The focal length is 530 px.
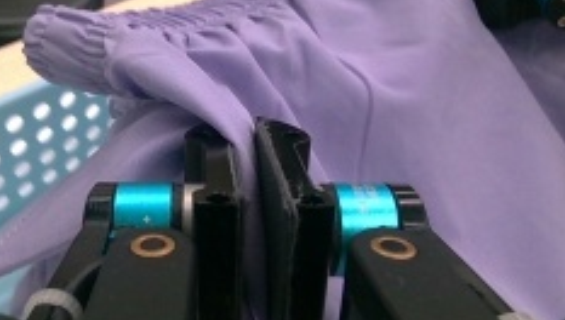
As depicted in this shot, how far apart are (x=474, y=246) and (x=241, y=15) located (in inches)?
3.65

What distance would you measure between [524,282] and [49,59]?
142 millimetres

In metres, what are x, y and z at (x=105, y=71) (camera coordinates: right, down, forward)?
(-0.043, -0.021, 0.122)

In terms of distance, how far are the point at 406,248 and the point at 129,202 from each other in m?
0.04

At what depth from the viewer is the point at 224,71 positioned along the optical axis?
12.9 cm

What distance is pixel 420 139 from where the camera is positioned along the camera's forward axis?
0.506 feet

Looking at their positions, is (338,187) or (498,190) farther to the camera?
(498,190)

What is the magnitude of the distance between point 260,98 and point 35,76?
302 millimetres

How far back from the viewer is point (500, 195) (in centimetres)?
16.5

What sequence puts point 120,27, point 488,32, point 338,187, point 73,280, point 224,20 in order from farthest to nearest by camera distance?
point 488,32, point 224,20, point 120,27, point 338,187, point 73,280

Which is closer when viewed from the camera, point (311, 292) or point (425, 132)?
point (311, 292)

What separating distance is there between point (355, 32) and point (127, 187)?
0.11m

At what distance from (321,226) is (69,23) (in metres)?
0.09

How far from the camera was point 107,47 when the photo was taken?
0.404 feet

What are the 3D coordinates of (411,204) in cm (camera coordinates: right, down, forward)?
(2.0, 0.7, 9.0)

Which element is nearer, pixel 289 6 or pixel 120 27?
pixel 120 27

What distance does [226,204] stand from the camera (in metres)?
0.08

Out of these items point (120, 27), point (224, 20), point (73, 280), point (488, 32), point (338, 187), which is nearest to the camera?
point (73, 280)

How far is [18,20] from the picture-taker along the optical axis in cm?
75.2

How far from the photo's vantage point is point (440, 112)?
16.2 cm

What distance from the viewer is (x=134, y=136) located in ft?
0.38

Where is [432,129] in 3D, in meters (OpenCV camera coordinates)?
(0.042, -0.009, 0.158)

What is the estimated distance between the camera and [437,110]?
16.2 cm
